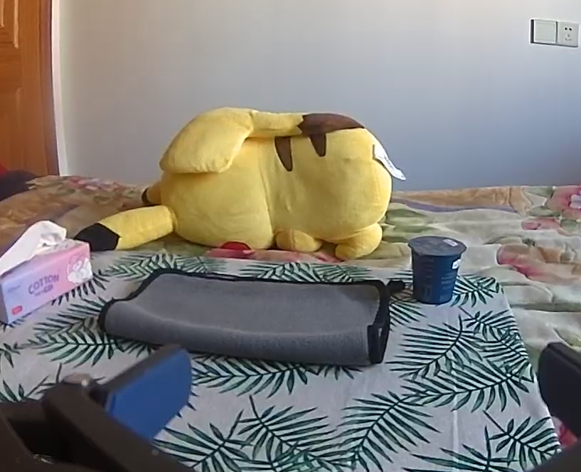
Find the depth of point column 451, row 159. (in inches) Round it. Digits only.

66

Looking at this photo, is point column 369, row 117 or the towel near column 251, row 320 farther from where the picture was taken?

point column 369, row 117

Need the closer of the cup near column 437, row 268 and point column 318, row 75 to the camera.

cup near column 437, row 268

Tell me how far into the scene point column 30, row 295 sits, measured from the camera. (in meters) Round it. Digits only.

0.56

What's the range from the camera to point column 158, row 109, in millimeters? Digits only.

1886

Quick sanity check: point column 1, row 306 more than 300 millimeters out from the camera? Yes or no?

yes

